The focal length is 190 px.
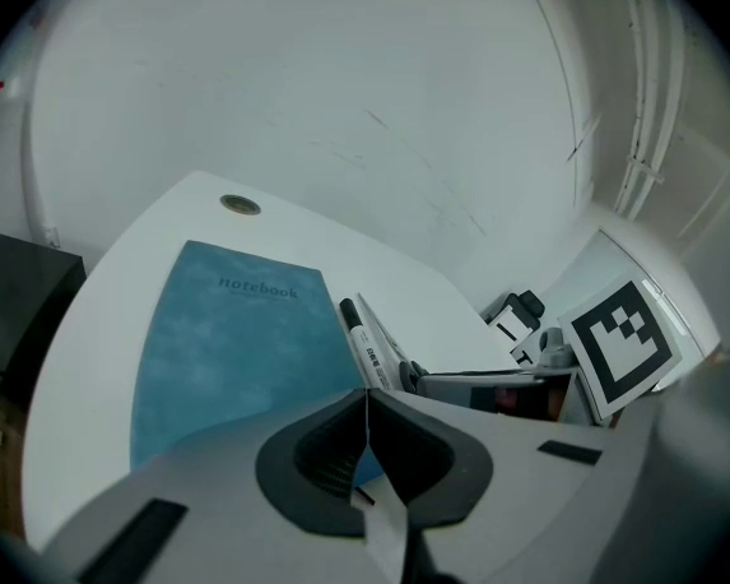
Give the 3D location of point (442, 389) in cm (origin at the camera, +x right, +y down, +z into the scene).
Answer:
(6.4, 8.0, 14.2)

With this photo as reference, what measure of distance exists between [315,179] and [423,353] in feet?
1.88

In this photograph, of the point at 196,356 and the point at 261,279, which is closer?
the point at 196,356

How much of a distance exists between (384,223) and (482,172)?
541 millimetres

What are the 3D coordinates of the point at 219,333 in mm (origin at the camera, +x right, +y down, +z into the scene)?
(-96, 27, 108)

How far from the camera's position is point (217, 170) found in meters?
0.40

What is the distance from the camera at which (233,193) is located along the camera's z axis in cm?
27.7

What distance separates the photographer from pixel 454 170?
0.68 meters

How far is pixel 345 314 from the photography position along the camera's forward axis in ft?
0.66

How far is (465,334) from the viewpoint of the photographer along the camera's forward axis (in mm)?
416

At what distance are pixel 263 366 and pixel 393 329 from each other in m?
0.18

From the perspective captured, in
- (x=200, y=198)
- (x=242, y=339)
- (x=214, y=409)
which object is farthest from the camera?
(x=200, y=198)

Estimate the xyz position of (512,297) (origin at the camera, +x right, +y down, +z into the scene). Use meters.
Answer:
(1.626, 0.062, 1.816)

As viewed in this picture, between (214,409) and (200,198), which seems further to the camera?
(200,198)

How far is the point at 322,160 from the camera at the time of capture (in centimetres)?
50.8

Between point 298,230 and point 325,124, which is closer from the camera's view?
point 298,230

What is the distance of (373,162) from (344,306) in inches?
22.66

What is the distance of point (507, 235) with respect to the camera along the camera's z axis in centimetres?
114.1

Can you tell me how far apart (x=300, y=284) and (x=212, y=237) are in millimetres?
119

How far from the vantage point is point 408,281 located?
44.9 centimetres

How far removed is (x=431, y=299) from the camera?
1.482ft

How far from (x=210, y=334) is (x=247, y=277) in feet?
0.23

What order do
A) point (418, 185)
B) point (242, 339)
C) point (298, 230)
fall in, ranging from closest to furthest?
point (242, 339)
point (298, 230)
point (418, 185)
